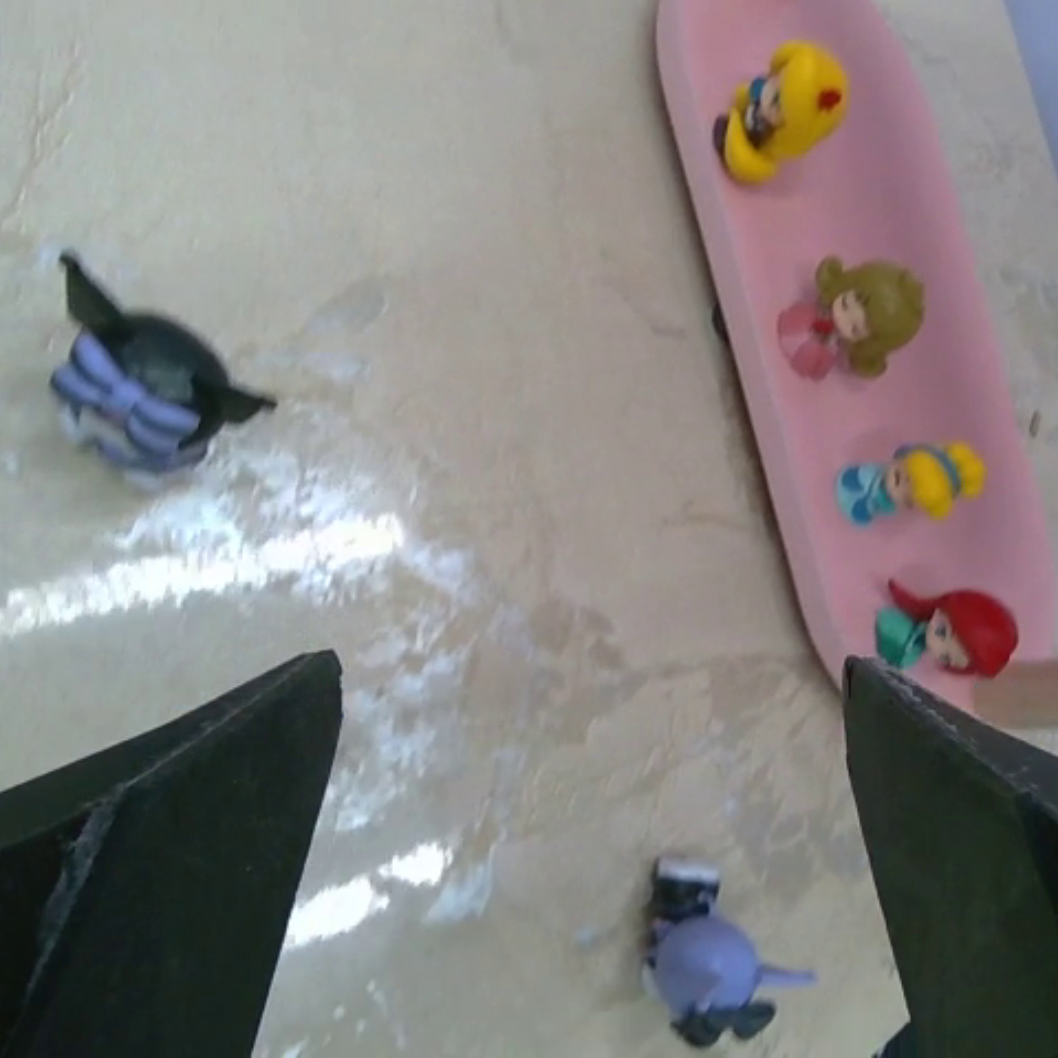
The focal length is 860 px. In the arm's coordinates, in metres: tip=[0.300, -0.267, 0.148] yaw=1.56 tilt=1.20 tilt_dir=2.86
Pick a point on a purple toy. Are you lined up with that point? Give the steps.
Purple toy: at (702, 970)
Spot straight below the gripper: (349, 720)
Error right in the picture ~ 0.109 m
Error up in the picture ~ -0.076 m
Picture right, in the arm's axes = (cos(yaw), sin(yaw)) = (cos(1.56), sin(1.56)) = (0.011, 1.000)
Picture up, in the arm's axes = (-sin(yaw), cos(yaw)) = (-1.000, 0.011)
Move = error right * picture right + error up * picture up = 0.109 * (0.011, 1.000) + (-0.076) * (-1.000, 0.011) = (0.077, 0.108) m
Goal = tip + move = (0.300, -0.267) + (0.077, 0.108) = (0.377, -0.159) m
Length of the move = sqrt(0.077**2 + 0.108**2) = 0.133 m
Lined up (within 0.02 m)? 0.133 >= 0.02, so no
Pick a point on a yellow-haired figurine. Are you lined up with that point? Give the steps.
Yellow-haired figurine: at (785, 111)
Spot straight below the gripper: (349, 720)
Error right in the picture ~ 0.118 m
Error up in the picture ~ 0.222 m
Picture right, in the arm's axes = (cos(yaw), sin(yaw)) = (cos(1.56), sin(1.56)) = (0.011, 1.000)
Picture up, in the arm's axes = (-sin(yaw), cos(yaw)) = (-1.000, 0.011)
Move = error right * picture right + error up * picture up = 0.118 * (0.011, 1.000) + 0.222 * (-1.000, 0.011) = (-0.221, 0.120) m
Goal = tip + move = (0.300, -0.267) + (-0.221, 0.120) = (0.079, -0.147) m
Length of the move = sqrt((-0.221)**2 + 0.120**2) = 0.251 m
Lined up (within 0.02 m)? 0.251 >= 0.02, so no
